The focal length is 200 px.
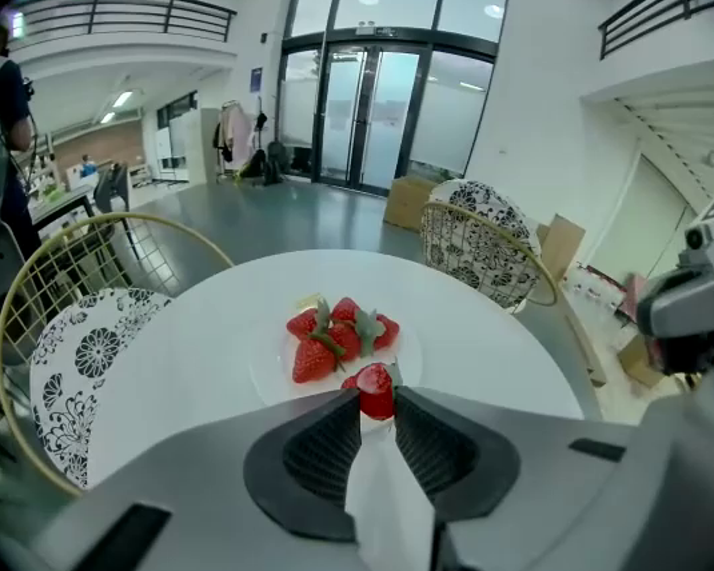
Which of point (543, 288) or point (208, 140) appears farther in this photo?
point (208, 140)

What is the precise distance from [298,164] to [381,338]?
4.243m

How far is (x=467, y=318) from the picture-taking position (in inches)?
9.34

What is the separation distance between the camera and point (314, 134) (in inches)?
119.35

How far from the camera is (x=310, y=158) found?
3343mm

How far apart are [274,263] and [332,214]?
245.5 centimetres

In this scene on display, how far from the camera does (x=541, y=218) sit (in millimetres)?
2170

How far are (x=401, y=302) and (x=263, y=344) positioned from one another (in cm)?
16.4

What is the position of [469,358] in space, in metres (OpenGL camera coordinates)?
(0.118, -0.077, -0.187)

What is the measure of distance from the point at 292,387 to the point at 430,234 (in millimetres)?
591

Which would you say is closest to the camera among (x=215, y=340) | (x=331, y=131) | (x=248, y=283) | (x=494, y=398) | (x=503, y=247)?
(x=494, y=398)

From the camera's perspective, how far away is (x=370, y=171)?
10.351ft

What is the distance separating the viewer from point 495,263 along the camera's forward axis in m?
0.432

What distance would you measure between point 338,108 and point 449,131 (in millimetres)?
1813

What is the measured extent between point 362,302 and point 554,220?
3445mm

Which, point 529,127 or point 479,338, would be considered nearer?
point 479,338

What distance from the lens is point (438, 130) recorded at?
7.949 ft

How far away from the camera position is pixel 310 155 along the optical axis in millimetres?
3308

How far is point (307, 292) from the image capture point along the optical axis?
0.244 meters

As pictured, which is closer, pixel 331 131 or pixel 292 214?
pixel 292 214

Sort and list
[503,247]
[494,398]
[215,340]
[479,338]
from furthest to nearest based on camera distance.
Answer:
1. [503,247]
2. [479,338]
3. [215,340]
4. [494,398]

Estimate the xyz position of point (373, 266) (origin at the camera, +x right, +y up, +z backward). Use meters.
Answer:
(0.025, 0.030, -0.310)

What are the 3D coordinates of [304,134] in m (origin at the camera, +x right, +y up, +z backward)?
(-0.976, 2.728, -3.121)
